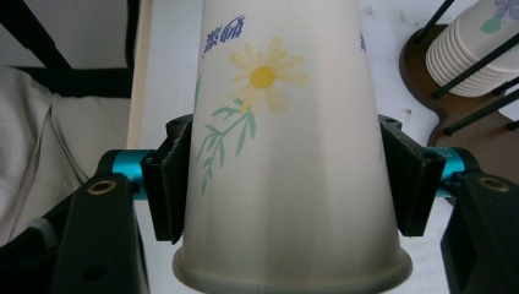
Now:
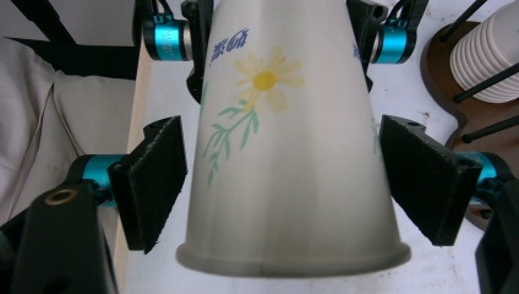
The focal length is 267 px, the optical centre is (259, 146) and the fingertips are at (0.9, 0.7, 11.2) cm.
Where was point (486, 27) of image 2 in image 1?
[454, 28]
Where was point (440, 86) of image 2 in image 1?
[418, 84]
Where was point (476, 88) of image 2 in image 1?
[451, 84]
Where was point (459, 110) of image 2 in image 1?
[439, 106]
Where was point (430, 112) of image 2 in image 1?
[412, 109]
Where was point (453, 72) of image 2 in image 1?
[429, 71]
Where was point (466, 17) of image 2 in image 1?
[436, 20]
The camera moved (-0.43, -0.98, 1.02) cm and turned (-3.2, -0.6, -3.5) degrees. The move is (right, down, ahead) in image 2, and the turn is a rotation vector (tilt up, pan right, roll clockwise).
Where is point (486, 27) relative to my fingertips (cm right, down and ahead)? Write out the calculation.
Same point in image 1: (454, 28)
Lens distortion: small
Corrected for the turn = (454, 28) rotated by (3.2, 0.6, 3.5) degrees = (471, 21)
Parallax in x = 471 − 486 = -15 px
Pixels from centre = 471 − 259 = 212 px
Depth = (focal length × move right − pixels from centre × move ahead) / parallax = (267 × (-0.43) − 212 × 1.02) / (-15) = (-114.81 − 216.24) / (-15) = -331.05 / (-15) = 22.1 cm
Right of the camera ≈ 19.0 cm
Down from the camera ≈ -9.9 cm
From the fingertips = (right, down, depth) − fingertips = (19.0, -9.9, 22.1) − (0.9, 0.7, 11.2) = (18.1, -10.6, 10.9) cm
Would the fingertips close on that exact spot? no
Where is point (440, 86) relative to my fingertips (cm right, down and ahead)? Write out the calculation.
Same point in image 1: (418, 84)
Lens distortion: small
Corrected for the turn = (418, 84) rotated by (3.2, 0.6, 3.5) degrees = (428, 78)
Parallax in x = 428 − 440 = -12 px
Pixels from centre = 428 − 259 = 169 px
Depth = (focal length × move right − pixels from centre × move ahead) / parallax = (267 × (-0.43) − 169 × 1.02) / (-12) = (-114.81 − 172.38) / (-12) = -287.19 / (-12) = 23.9 cm
Right of the camera ≈ 16.4 cm
Down from the camera ≈ -5.4 cm
From the fingertips = (right, down, depth) − fingertips = (16.4, -5.4, 23.9) − (0.9, 0.7, 11.2) = (15.5, -6.1, 12.7) cm
Would the fingertips close on that exact spot? no
